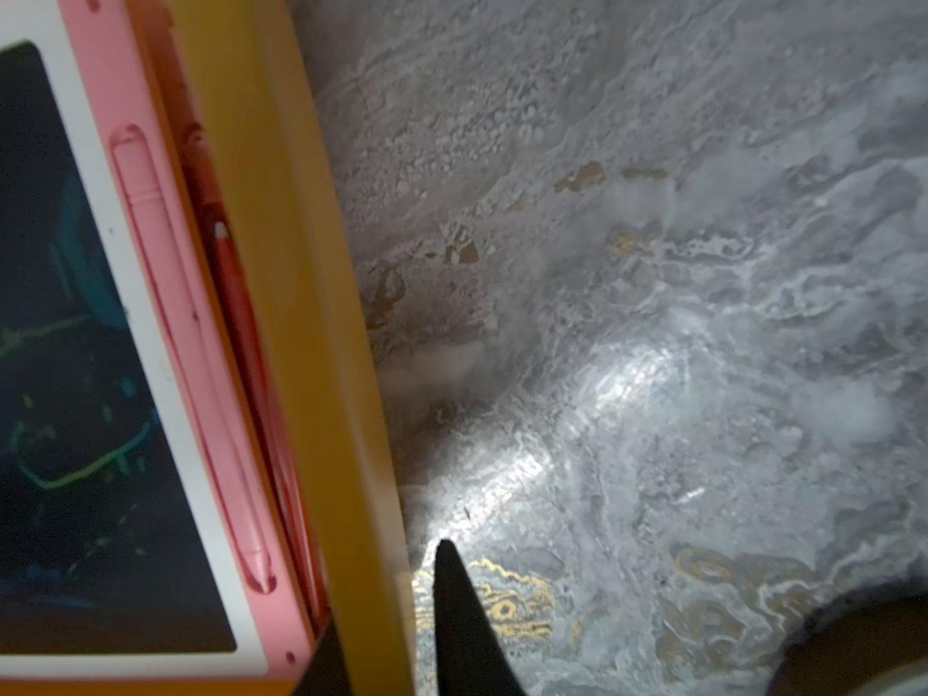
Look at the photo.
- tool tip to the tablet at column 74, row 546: 0.10 m.
